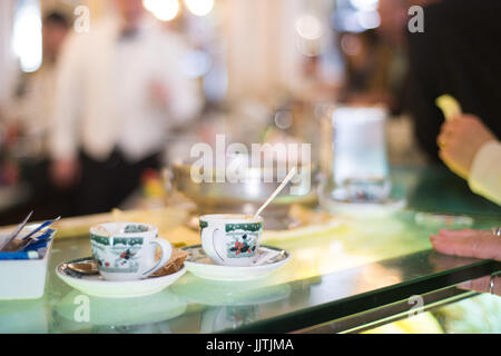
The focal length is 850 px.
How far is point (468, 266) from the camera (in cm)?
99.0
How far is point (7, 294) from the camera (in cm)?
84.7
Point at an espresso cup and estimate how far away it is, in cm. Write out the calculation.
Position in the image: (127, 250)
Edge pixels: (90, 246), (170, 255)
Span in the image = √((170 - 90)² + (255 - 246)²) = 81 px
Actual span ≈ 8.1 cm
Distance from the camera = focal length × actual span / span in the image = 850 × 8.1 / 81 = 85.0 cm
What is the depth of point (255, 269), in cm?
89.3
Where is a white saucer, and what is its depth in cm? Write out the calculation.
Position in the image: (116, 286)
Edge pixels: (58, 276), (178, 278)
Span in the image = √((178 - 58)² + (278 - 276)²) = 120 px
Actual span ≈ 11.9 cm
Distance from the camera = focal length × actual span / span in the image = 850 × 11.9 / 120 = 84.3 cm
